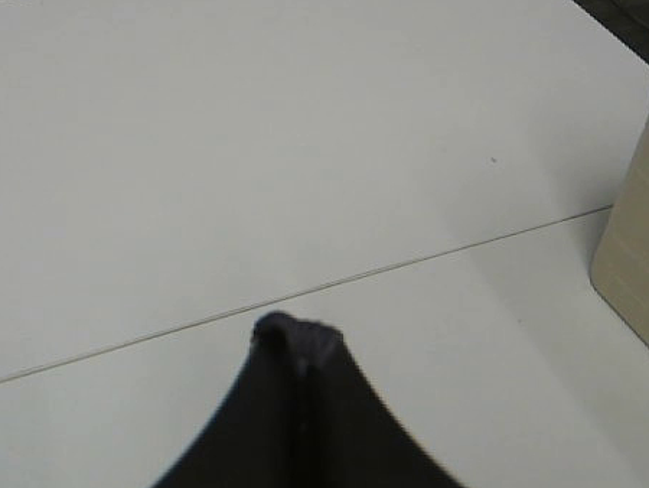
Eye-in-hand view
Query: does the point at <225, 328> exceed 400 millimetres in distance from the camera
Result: Yes
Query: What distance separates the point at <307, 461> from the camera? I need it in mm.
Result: 103 millimetres
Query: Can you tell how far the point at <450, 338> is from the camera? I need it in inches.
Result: 24.0 inches
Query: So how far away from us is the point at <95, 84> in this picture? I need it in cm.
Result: 81.7 centimetres
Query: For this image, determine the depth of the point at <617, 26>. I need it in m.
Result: 2.339 metres
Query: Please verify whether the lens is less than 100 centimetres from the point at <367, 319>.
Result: Yes
